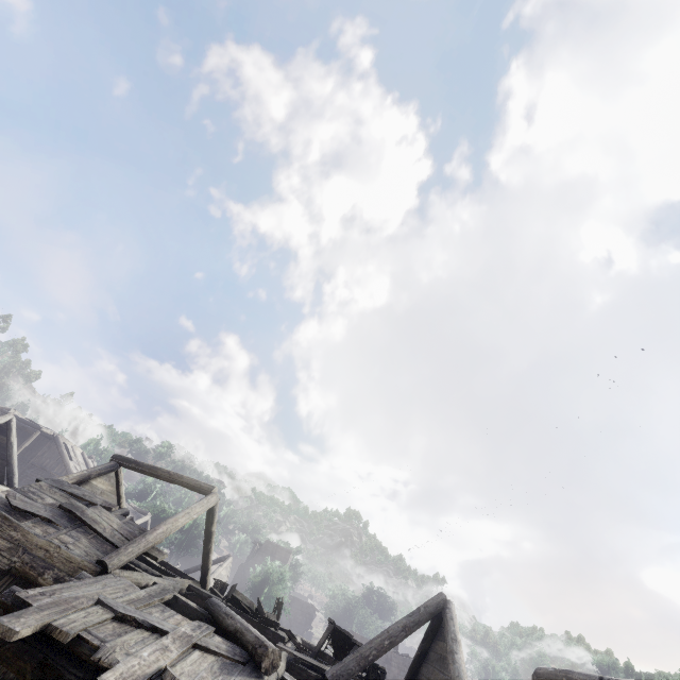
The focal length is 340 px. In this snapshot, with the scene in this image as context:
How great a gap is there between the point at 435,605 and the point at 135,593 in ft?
29.5

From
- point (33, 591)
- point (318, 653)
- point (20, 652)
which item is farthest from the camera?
point (318, 653)

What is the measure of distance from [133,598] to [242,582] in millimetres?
46863

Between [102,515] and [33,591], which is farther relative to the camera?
[102,515]

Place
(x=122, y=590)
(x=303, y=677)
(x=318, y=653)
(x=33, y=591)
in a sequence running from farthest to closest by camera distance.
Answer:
(x=318, y=653) > (x=303, y=677) > (x=122, y=590) > (x=33, y=591)

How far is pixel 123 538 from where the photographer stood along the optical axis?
392 inches

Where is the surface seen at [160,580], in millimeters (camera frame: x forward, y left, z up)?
(10953, 5768, -7753)

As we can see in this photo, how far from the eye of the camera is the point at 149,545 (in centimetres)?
982

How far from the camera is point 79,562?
8500 millimetres

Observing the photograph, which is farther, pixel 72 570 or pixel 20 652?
pixel 72 570

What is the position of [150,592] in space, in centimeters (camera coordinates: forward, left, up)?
(811, 452, -602)

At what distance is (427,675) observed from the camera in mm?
11148

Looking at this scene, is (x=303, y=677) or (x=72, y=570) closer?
(x=72, y=570)

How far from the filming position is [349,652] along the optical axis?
458 inches

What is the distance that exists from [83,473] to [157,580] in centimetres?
516

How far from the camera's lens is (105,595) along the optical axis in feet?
23.8

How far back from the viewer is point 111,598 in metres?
7.19

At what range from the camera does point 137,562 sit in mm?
12234

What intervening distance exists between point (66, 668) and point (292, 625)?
49.3m

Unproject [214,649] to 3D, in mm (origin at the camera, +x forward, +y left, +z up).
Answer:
(6957, 2576, -6337)

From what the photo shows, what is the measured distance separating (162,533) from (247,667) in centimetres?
498

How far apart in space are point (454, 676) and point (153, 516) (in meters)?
40.7

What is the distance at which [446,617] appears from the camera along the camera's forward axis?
420 inches
